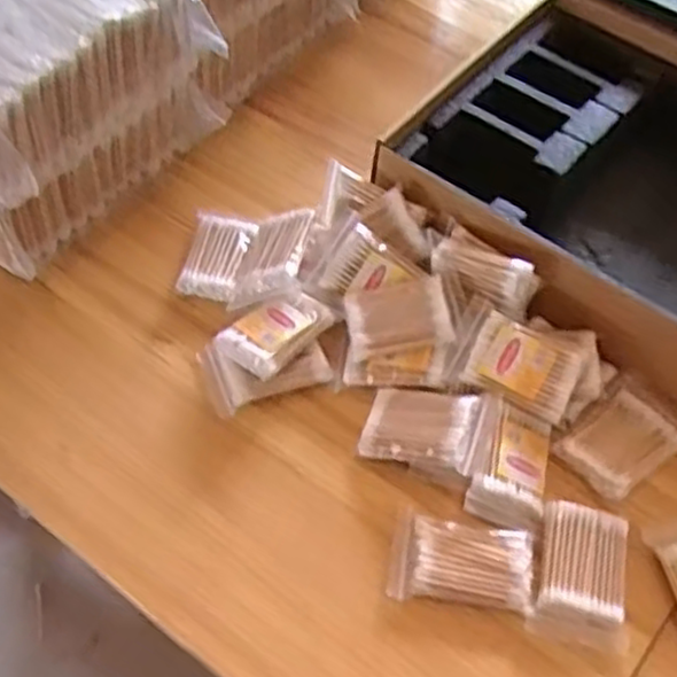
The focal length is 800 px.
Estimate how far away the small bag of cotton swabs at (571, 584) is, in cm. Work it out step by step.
Opposite edges: (577, 503), (577, 642)
True size: about 9.0 cm
Size in pixels = 642 - 503 = 139 px
Distance = focal length * true size / size in pixels = 800 * 9.0 / 139 = 51.8 cm
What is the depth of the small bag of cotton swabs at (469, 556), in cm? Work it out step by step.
Opposite edges: (392, 555), (533, 575)
True size: about 9.3 cm
Size in pixels = sqrt((533 - 392)^2 + (575 - 555)^2) = 142 px
Distance = focal length * true size / size in pixels = 800 * 9.3 / 142 = 52.4 cm
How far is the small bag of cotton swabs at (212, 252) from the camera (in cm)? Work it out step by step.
Opposite edges: (230, 216), (203, 298)
True size: about 6.8 cm
Size in pixels = sqrt((230 - 203)^2 + (298 - 216)^2) = 86 px
Distance = focal length * true size / size in pixels = 800 * 6.8 / 86 = 63.3 cm
